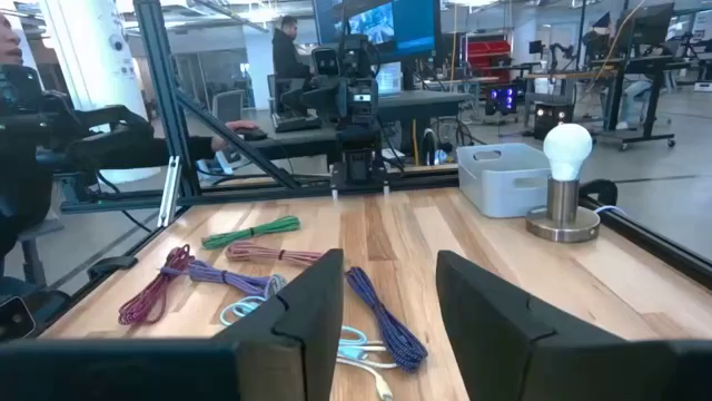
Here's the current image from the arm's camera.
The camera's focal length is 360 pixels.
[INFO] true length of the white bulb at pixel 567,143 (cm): 8
